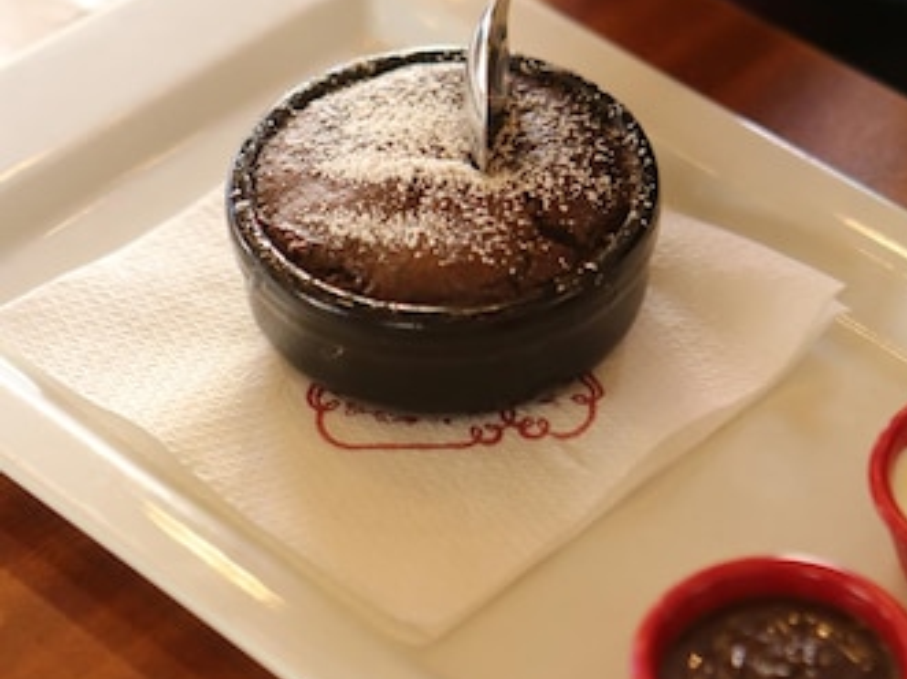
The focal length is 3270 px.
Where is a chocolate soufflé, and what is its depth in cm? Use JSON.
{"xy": [442, 231], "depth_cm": 67.9}
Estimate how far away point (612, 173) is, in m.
0.701
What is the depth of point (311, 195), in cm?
69.3
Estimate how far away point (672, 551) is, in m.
0.672
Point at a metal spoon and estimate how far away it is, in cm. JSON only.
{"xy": [497, 6], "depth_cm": 71.4}
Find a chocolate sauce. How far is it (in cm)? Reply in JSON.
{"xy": [782, 677], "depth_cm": 62.0}
